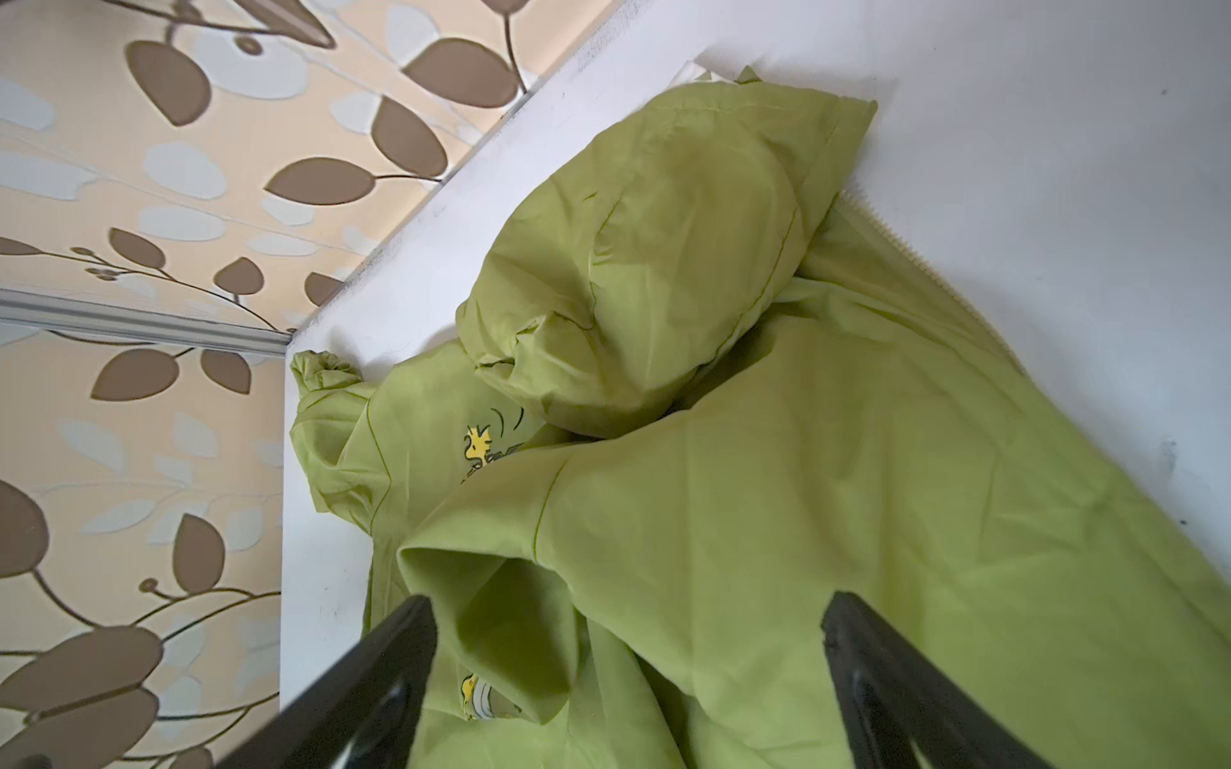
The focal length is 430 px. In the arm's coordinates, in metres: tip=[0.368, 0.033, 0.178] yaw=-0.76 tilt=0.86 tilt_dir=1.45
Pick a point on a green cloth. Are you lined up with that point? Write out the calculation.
Green cloth: pixel (699, 316)
Going straight down, the gripper lands at: (774, 543)
Error right in the picture ~ -0.027 m
Error up in the picture ~ 0.096 m
Picture right, in the arm's axes = (cos(yaw), sin(yaw)) = (cos(-0.76), sin(-0.76)) = (0.725, -0.689)
Picture up, in the arm's axes = (-sin(yaw), cos(yaw)) = (0.689, 0.725)
Move = error right * picture right + error up * picture up = -0.027 * (0.725, -0.689) + 0.096 * (0.689, 0.725) = (0.047, 0.088) m
New position = tip + move = (0.368, 0.033) + (0.047, 0.088) = (0.415, 0.121) m
Length of the move = sqrt(0.047**2 + 0.088**2) = 0.100 m
Lined up (within 0.02 m)? 0.100 >= 0.02, so no
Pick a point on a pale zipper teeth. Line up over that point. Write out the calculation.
Pale zipper teeth: pixel (853, 196)
Going straight down, the gripper lands at: (774, 543)
Error right in the picture ~ 0.037 m
Error up in the picture ~ 0.164 m
Picture right, in the arm's axes = (cos(yaw), sin(yaw)) = (cos(-0.76), sin(-0.76)) = (0.725, -0.689)
Picture up, in the arm's axes = (-sin(yaw), cos(yaw)) = (0.689, 0.725)
Move = error right * picture right + error up * picture up = 0.037 * (0.725, -0.689) + 0.164 * (0.689, 0.725) = (0.140, 0.093) m
New position = tip + move = (0.368, 0.033) + (0.140, 0.093) = (0.508, 0.126) m
Length of the move = sqrt(0.140**2 + 0.093**2) = 0.168 m
Lined up to begin with (within 0.02 m)? 0.168 >= 0.02, so no
